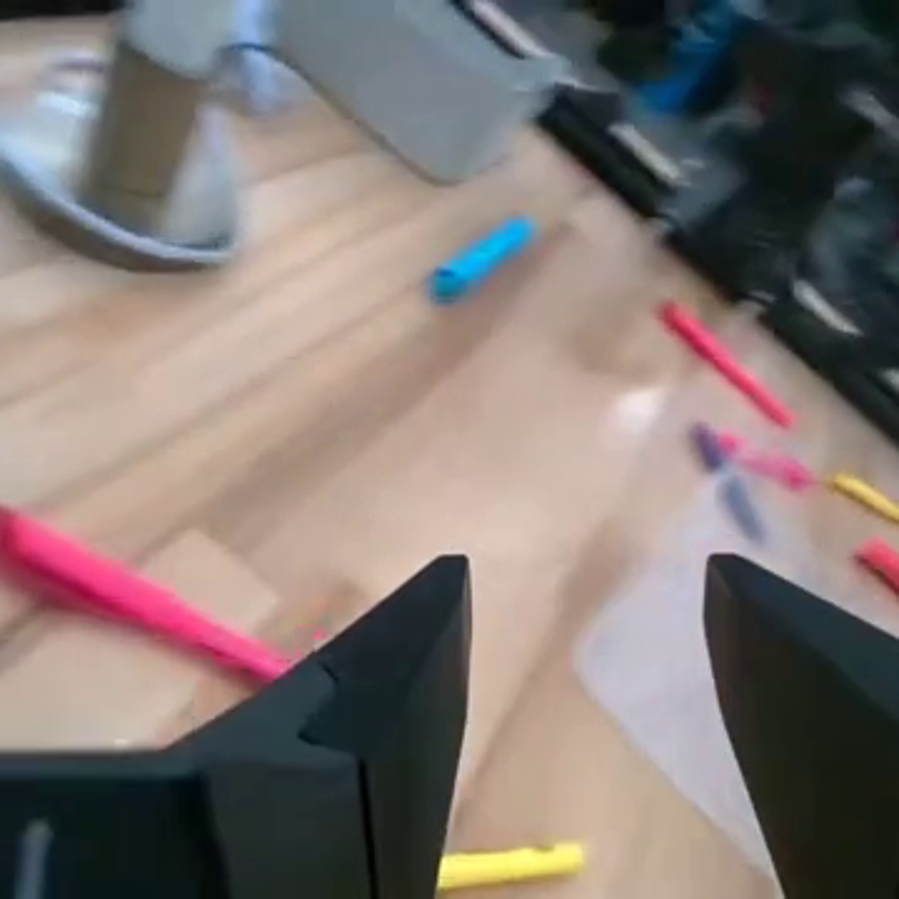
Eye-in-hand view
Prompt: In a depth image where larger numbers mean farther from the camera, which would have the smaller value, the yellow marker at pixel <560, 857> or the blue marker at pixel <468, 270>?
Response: the yellow marker

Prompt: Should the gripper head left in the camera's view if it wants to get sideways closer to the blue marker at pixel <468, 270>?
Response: yes

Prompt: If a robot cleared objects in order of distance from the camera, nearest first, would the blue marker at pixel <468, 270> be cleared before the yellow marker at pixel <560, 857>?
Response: no

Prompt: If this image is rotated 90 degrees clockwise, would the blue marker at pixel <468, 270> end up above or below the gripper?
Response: above

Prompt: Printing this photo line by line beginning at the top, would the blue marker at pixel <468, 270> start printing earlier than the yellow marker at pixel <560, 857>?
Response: yes

